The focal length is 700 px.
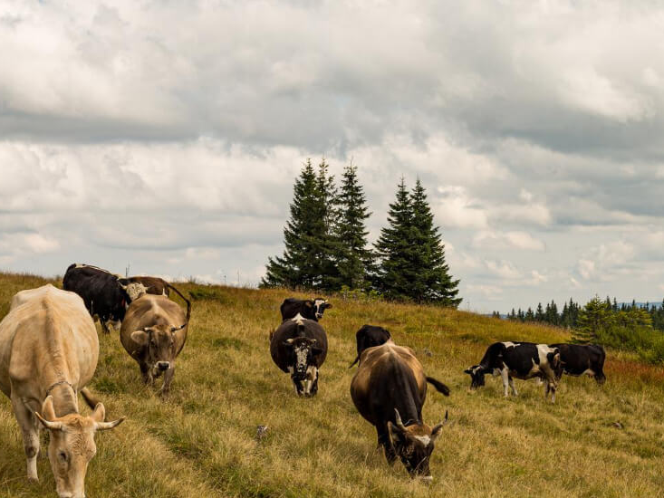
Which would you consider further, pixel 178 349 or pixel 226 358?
pixel 226 358

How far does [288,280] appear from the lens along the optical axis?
54.1 meters

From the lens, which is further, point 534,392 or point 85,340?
point 534,392

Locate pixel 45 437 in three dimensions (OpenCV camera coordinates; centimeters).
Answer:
(-394, 265, 1019)

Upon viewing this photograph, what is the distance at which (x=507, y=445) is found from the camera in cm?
1458

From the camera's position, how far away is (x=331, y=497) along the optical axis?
29.9ft

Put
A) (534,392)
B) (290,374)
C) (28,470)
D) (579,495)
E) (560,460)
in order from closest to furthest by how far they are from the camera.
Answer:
(28,470), (579,495), (560,460), (290,374), (534,392)

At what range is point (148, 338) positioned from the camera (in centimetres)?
1421

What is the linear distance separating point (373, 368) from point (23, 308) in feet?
19.9

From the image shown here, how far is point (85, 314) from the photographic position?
35.1ft

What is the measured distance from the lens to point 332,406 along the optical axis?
15507 millimetres

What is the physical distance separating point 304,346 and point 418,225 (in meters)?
39.0

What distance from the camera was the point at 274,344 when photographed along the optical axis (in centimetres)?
1698

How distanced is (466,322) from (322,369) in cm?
2042

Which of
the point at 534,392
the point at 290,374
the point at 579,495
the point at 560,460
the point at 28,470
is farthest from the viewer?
the point at 534,392

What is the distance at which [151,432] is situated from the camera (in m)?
11.2

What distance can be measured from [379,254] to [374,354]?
41.0 metres

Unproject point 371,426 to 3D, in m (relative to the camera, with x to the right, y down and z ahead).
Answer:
(0.85, 3.67, 14.40)

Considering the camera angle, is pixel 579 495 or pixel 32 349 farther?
pixel 579 495

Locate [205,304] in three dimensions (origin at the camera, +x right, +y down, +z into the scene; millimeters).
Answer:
(-5007, 2293, 28886)

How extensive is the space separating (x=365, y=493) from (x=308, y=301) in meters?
13.9

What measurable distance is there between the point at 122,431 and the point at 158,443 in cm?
53

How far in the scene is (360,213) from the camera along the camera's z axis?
2187 inches
